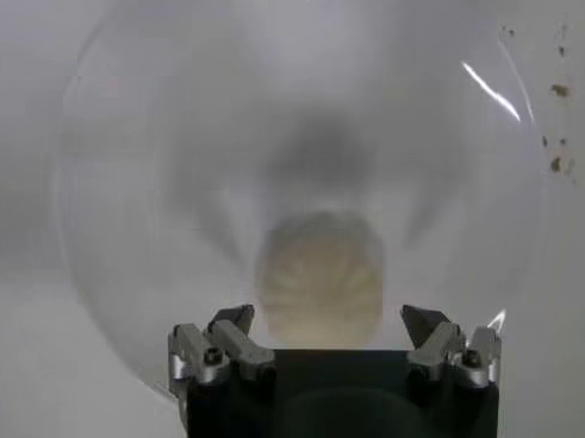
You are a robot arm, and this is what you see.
**how far away is point (50,70) from the camera in this shot
Give it in centimetres.**
25.1cm

**Give the depth of point (481,214) relative to the camera. Give it in centimetres.**
28.2cm

**Does the gap between the lens and point (311,205) exceed 40cm? (yes/no)**
no

**Give the depth of point (334,216) relative to the camera. Give it in centimetres.**
27.1cm

**How much distance lies between point (481,214) and point (334,216), point to point? Give it in centimetres.**
11.2cm

**From the camera, how far is point (70,143)? Give it in centimetres.**
23.7cm

**Give the depth of point (53,185) relative to the camera. Give it in centimetres.**
25.3cm

**How far would I have to move to get from point (53,185) to point (70,143) in a straight line? Give it in centimetres.**
3.5cm

